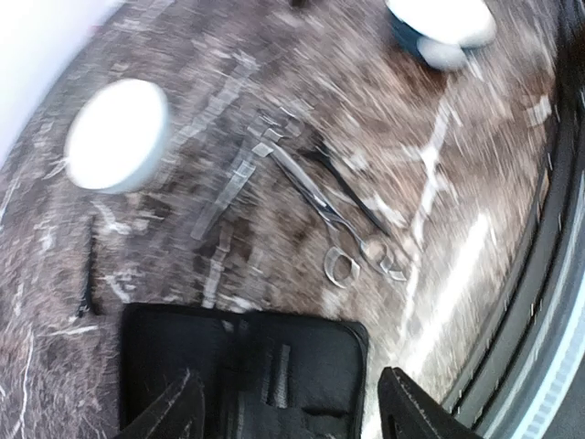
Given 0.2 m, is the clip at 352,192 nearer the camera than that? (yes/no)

No.

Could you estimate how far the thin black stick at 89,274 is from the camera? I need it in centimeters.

30.0 cm.

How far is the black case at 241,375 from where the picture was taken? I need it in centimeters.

24.0 cm.

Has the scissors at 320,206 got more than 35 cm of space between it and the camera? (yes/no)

No.

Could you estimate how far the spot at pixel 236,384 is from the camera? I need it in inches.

9.4 in.

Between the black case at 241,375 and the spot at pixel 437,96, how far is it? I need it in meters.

0.325 m.

